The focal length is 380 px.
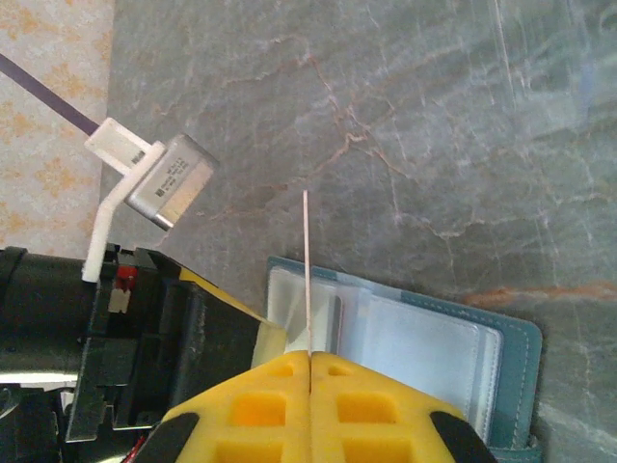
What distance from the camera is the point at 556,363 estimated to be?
0.13 metres

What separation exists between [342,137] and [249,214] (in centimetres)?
9.6

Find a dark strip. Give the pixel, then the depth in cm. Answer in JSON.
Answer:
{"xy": [334, 323], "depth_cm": 20.5}

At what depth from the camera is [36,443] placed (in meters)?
0.30

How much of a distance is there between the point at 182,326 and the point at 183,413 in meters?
0.11

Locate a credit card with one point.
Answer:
(307, 260)

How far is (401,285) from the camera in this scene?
18.0 centimetres

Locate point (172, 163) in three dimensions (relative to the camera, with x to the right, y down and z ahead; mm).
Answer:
(-64, -30, 172)

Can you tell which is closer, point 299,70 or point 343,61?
point 343,61

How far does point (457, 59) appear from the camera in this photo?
0.16 metres

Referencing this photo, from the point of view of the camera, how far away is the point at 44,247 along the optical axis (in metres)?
0.58

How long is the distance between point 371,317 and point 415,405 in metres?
0.12

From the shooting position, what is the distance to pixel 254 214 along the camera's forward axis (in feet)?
0.87

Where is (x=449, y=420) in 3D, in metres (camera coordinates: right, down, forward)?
(0.023, 0.031, 0.061)

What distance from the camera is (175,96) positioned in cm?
35.7

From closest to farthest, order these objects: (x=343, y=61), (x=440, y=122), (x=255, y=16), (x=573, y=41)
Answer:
(x=573, y=41) < (x=440, y=122) < (x=343, y=61) < (x=255, y=16)

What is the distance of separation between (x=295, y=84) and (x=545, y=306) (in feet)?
0.60

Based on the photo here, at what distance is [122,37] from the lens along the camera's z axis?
47.0 cm

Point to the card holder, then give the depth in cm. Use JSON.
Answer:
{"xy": [434, 347], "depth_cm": 15.8}
